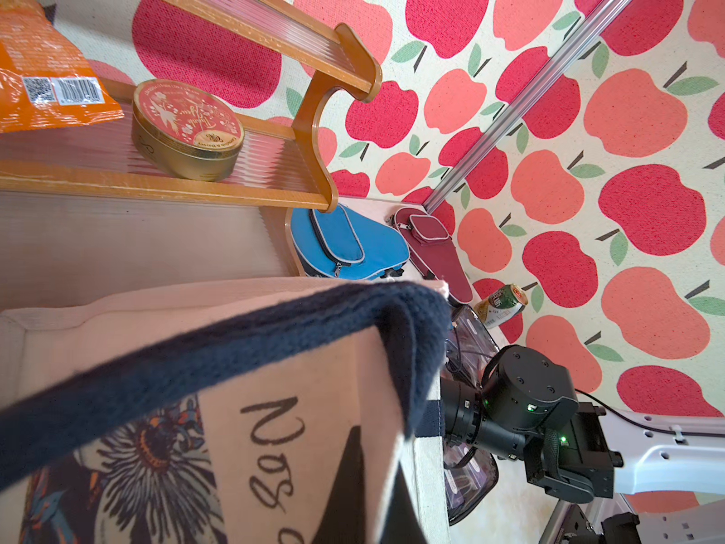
Which sits further from the lens, the spot at (138, 29) or the spot at (323, 124)?
the spot at (323, 124)
Range to the spot at (515, 70) in cm?
about 69.4 cm
In this image, is the spot at (506, 80) over 100 cm away from the camera? Answer yes or no.
no
How far is the spot at (31, 81) from where the picture was taken in cm?
about 22.0 cm
What's the depth to the spot at (216, 121) in cm?
about 31.3 cm
Work out how far the spot at (435, 360) is from the camera's viewpoint. Give it in cm.
about 9.2 cm
Estimate the distance that separates the spot at (138, 29) and the spot at (323, 124). Give it in cm.
about 29.5 cm
